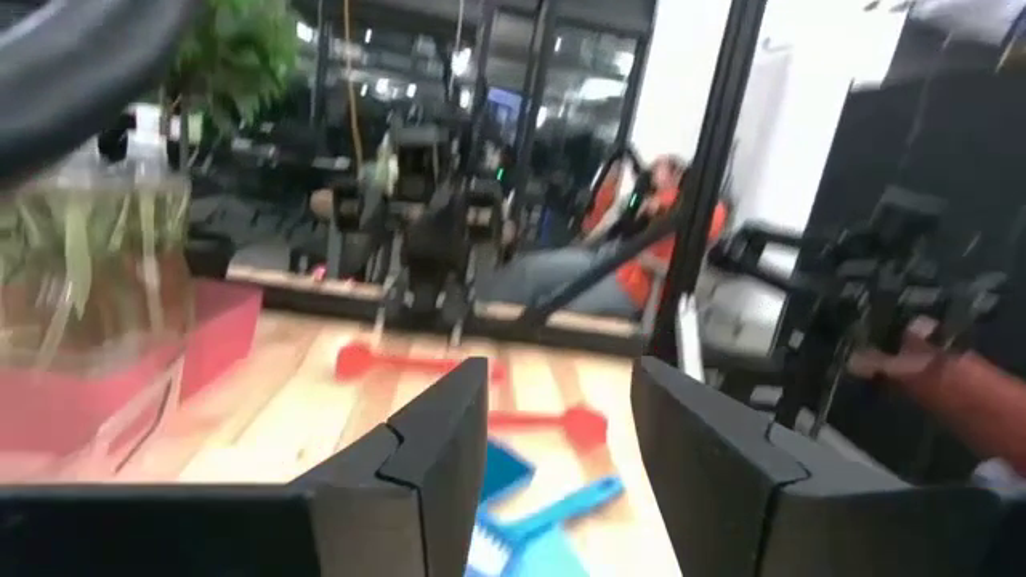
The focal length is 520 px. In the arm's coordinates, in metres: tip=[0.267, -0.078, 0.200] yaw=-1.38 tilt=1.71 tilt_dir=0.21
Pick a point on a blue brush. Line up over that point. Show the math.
Blue brush: pixel (558, 510)
Where the gripper would land: below the image
Error right in the image ≈ 0.049 m
Error up in the image ≈ 0.248 m
Image right, in the arm's axes = (cos(yaw), sin(yaw)) = (cos(-1.38), sin(-1.38)) = (0.190, -0.982)
Image up, in the arm's axes = (-sin(yaw), cos(yaw)) = (0.982, 0.190)
Move = error right × image right + error up × image up = 0.049 × (0.190, -0.982) + 0.248 × (0.982, 0.190) = (0.253, -0.001) m
Target = tip + move = (0.267, -0.078) + (0.253, -0.001) = (0.520, -0.079) m
Distance to move = √(0.253² + (-0.001)²) = 0.253 m
Lined up before the move (within 0.02 m)? 0.253 ≥ 0.02, so no
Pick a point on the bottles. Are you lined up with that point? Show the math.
Bottles: pixel (80, 263)
Where the gripper would land: below the image
Error right in the image ≈ -0.324 m
Error up in the image ≈ 0.269 m
Image right, in the arm's axes = (cos(yaw), sin(yaw)) = (cos(-1.38), sin(-1.38)) = (0.190, -0.982)
Image up, in the arm's axes = (-sin(yaw), cos(yaw)) = (0.982, 0.190)
Move = error right × image right + error up × image up = -0.324 × (0.190, -0.982) + 0.269 × (0.982, 0.190) = (0.203, 0.369) m
Target = tip + move = (0.267, -0.078) + (0.203, 0.369) = (0.470, 0.291) m
Distance to move = √(0.203² + 0.369²) = 0.421 m
Lined up (within 0.02 m)? 0.421 ≥ 0.02, so no
